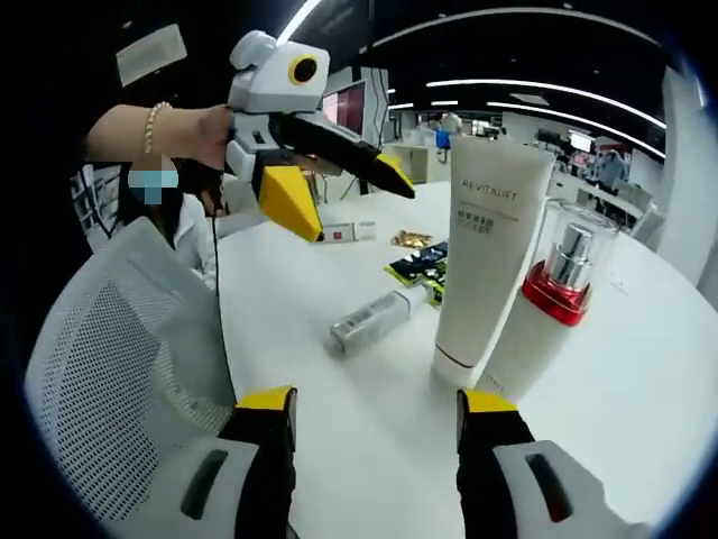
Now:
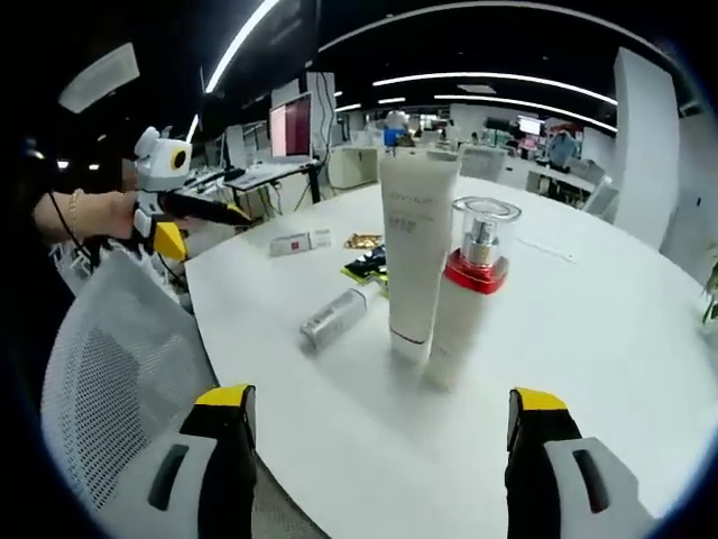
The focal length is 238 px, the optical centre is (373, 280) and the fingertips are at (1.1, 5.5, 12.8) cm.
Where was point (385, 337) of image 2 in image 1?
[427, 353]
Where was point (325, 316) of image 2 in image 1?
[362, 318]
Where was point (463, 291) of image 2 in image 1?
[540, 315]
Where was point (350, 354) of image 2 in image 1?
[384, 366]
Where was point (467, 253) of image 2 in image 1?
[552, 268]
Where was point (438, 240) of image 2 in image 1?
[517, 247]
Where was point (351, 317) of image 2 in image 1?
[390, 324]
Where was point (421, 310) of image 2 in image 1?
[479, 328]
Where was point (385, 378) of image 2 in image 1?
[420, 400]
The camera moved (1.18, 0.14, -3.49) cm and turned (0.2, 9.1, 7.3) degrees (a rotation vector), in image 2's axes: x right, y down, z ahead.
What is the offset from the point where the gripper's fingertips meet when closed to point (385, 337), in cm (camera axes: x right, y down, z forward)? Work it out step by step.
Same point in image 1: (427, 353)
Lens distortion: too large to triangulate
Estimated depth ≈ 26.5 cm
Right of the camera = (x − centre x) × depth ÷ focal length = (385 − 373) × 26.5 ÷ 238 = 1.3 cm
Down from the camera = (y − centre y) × depth ÷ focal length = (337 − 280) × 26.5 ÷ 238 = 6.3 cm
From the fingertips = (right, down, depth) − fingertips = (1.3, 6.3, 26.5) − (1.1, 5.5, 12.8) = (0.2, 0.8, 13.7) cm
Between the fingers? no
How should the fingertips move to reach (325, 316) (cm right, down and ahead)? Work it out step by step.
Same point in image 1: (362, 318)
Lens distortion: small
Corrected for the turn = (362, 318) rotated by (-0.2, -9.1, -7.3) degrees = (329, 323)
Parallax in y = 323 − 316 = 7 px, too small to triangulate
Estimated depth ≈ 25.6 cm
Right of the camera = (x − centre x) × depth ÷ focal length = (325 − 373) × 25.6 ÷ 238 = -5.2 cm
Down from the camera = (y − centre y) × depth ÷ focal length = (316 − 280) × 25.6 ÷ 238 = 3.9 cm
From the fingertips = (right, down, depth) − fingertips = (-5.2, 3.9, 25.6) − (1.1, 5.5, 12.8) = (-6.3, -1.6, 12.8) cm
Between the fingers? no
